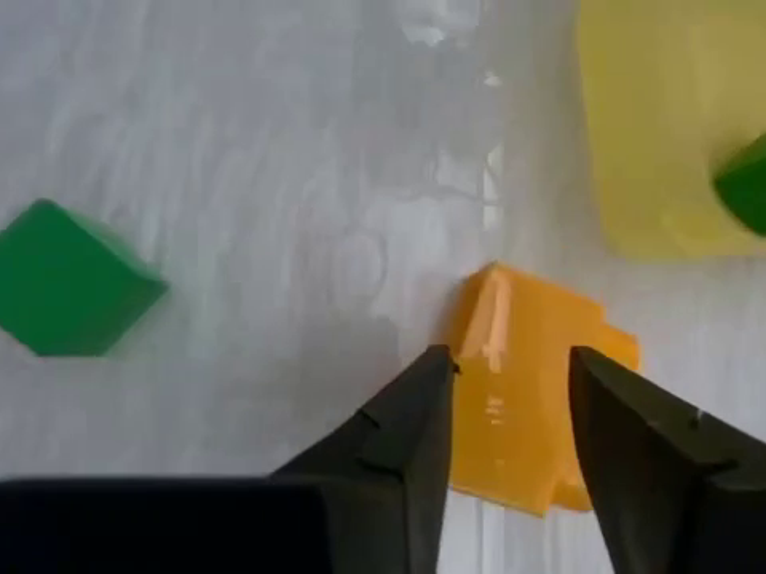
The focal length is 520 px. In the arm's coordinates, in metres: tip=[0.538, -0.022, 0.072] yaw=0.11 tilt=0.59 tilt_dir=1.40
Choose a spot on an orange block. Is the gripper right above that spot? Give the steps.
Orange block: at (519, 383)
Where the gripper would land: (475, 378)
Gap right in the picture ~ 0.012 m
Gap up in the picture ~ -0.001 m
Picture right, in the arm's axes = (cos(yaw), sin(yaw)) = (cos(0.11), sin(0.11)) = (0.994, 0.110)
Picture up, in the arm's axes = (-sin(yaw), cos(yaw)) = (-0.110, 0.994)
Move = gap right * picture right + gap up * picture up = 0.012 * (0.994, 0.110) + (-0.001) * (-0.110, 0.994) = (0.012, 0.000) m
Goal = tip + move = (0.538, -0.022) + (0.012, 0.000) = (0.550, -0.022) m
Distance to move = sqrt(0.012**2 + 0.000**2) = 0.012 m
Lined up (within 0.02 m)? 0.012 < 0.02, so yes
